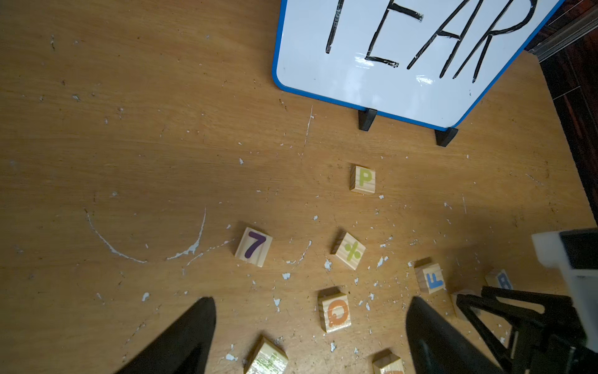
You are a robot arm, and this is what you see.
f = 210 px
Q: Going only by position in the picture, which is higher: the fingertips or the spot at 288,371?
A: The fingertips.
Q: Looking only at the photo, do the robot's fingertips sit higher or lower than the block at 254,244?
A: Lower.
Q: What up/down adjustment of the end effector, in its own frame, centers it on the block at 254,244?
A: Down 56 mm.
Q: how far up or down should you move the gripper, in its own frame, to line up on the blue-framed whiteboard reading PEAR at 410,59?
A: Up 104 mm.
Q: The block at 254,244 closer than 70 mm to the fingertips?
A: No.
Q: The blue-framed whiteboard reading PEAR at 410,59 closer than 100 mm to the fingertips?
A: No.
